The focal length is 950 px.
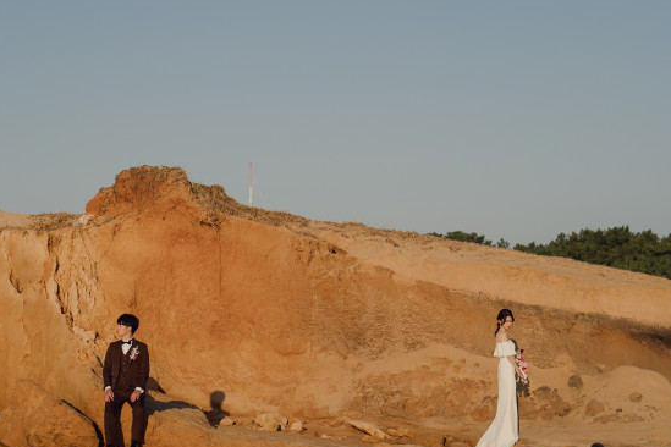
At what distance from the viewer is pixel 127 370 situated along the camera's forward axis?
1024 centimetres

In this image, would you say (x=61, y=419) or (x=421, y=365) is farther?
(x=421, y=365)

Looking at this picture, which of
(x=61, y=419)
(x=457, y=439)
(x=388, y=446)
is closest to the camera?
(x=388, y=446)

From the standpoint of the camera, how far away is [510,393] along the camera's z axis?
10799 mm

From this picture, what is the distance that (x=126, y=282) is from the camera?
12703mm

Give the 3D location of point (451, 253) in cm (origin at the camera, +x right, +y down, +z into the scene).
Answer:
(169, 43, 1417)

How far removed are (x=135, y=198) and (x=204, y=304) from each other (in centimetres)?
185

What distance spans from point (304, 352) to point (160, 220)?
2657 mm

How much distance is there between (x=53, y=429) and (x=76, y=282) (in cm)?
304

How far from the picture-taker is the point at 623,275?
1436 centimetres

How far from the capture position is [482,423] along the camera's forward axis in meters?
12.6

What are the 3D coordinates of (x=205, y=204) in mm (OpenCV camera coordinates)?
(-1812, -262, 13245)

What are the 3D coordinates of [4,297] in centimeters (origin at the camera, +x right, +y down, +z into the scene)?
(-424, 95, 1209)

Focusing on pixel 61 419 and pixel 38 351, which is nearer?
pixel 61 419

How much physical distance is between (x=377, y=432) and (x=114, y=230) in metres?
4.42

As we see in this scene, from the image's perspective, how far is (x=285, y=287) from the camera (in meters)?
13.2

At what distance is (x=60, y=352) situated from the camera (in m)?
11.9

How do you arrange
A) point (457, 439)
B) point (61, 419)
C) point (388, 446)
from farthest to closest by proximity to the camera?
point (457, 439) > point (61, 419) > point (388, 446)

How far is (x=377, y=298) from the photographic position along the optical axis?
13370 mm

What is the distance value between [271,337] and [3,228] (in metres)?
3.86

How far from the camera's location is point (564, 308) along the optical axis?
1339 centimetres

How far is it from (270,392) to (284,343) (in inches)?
26.8
